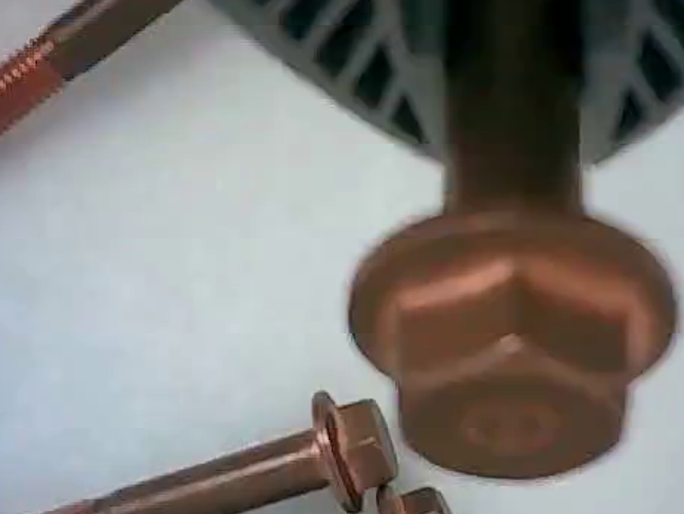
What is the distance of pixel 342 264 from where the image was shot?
0.883 ft

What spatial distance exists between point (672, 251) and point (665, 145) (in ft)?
0.133

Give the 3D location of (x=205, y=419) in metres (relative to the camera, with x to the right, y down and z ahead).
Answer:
(-0.055, 0.066, 0.270)

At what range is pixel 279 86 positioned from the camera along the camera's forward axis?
0.883 feet

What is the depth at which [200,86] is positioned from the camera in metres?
0.272

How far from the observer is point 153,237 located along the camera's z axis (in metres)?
0.274

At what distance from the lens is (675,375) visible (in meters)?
0.258

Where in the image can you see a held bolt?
[514, 347]

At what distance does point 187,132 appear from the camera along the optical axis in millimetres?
273

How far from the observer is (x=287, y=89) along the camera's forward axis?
0.269 meters

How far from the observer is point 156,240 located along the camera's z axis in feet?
0.900

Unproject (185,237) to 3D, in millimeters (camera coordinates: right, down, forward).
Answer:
(-63, -8, 274)
